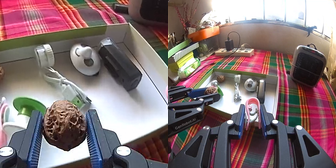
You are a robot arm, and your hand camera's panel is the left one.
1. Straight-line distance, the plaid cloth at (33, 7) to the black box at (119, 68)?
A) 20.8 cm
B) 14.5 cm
A)
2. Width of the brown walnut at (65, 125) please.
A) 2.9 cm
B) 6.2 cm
A)
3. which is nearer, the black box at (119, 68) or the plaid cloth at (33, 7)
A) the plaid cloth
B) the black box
B)
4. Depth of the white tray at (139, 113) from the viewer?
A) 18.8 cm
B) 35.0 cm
A)
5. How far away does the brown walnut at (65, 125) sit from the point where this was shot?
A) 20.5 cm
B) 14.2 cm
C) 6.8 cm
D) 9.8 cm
D)
